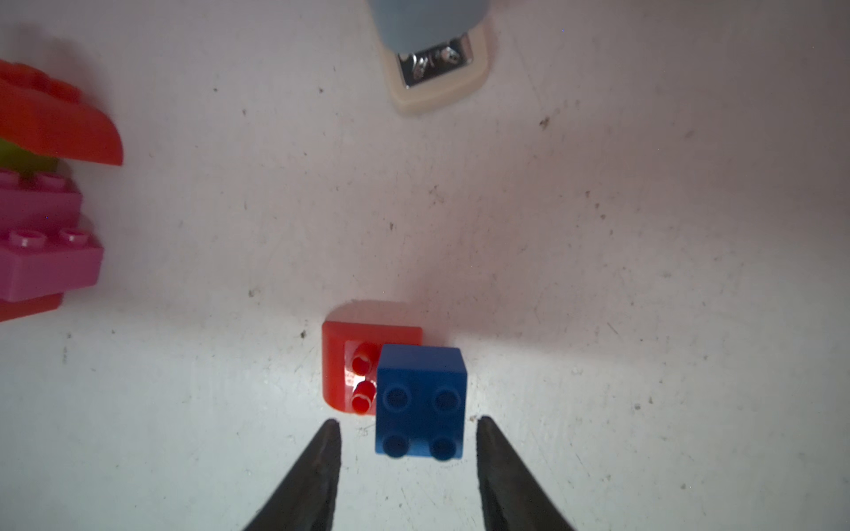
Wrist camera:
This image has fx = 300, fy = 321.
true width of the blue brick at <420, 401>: 1.2 inches
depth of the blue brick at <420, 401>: 4.0 inches
